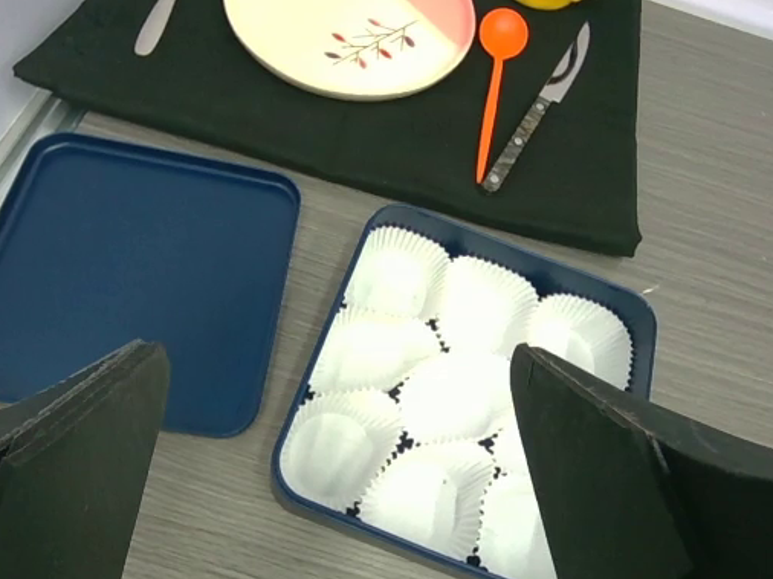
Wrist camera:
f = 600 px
Move the blue lid, not the camera: which way, horizontally, gets it centred in the image? right
Please indicate whether the robot's gripper is to the left or right of the tray located at (552, 277) in the image. left
Does a 8 centimeters forward stroke of the gripper leave the fingertips short of the tray located at (552, 277)? True or false? true
